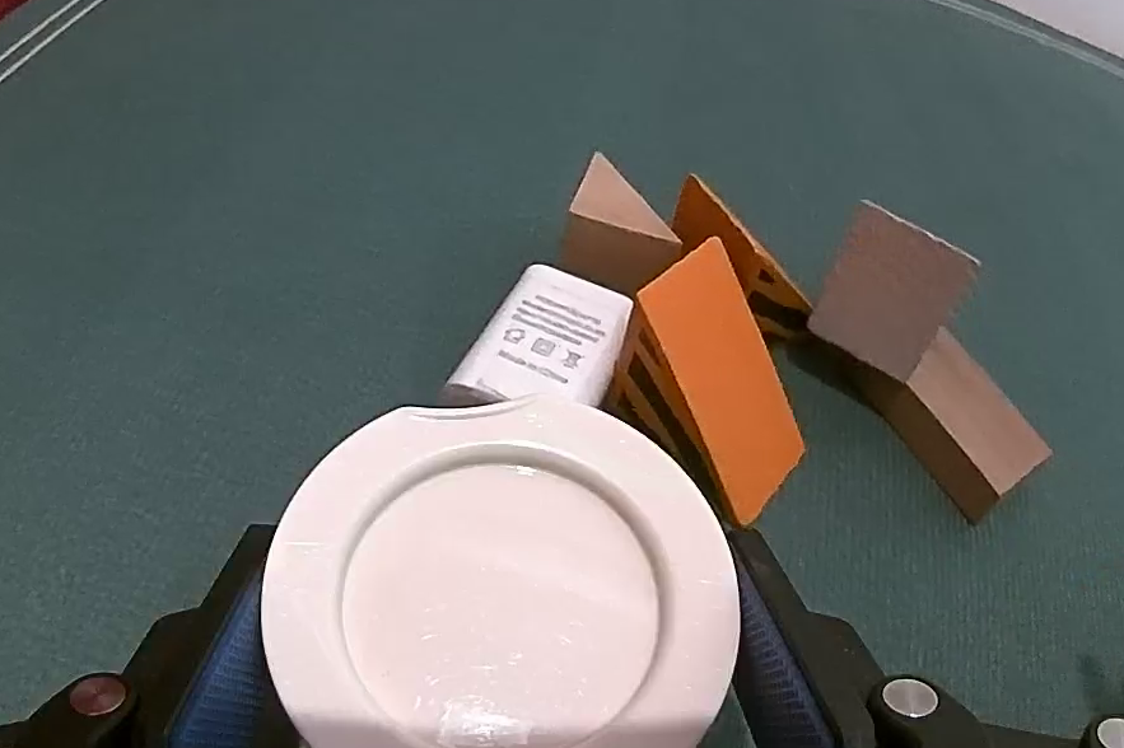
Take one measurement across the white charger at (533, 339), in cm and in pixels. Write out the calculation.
Actual size ≈ 2.8 cm
Edges: (488, 322), (614, 370)
Apparent size = √((614 - 488)² + (370 - 322)²) = 135 px
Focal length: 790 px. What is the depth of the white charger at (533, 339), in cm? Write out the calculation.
Depth = focal length × actual size / apparent size = 790 × 2.8 / 135 = 16.4 cm
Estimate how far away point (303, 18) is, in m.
0.307
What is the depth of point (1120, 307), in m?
0.224
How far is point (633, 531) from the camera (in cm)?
10.8
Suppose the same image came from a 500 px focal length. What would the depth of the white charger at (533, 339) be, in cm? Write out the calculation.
Depth = focal length × actual size / apparent size = 500 × 2.8 / 135 = 10.4 cm
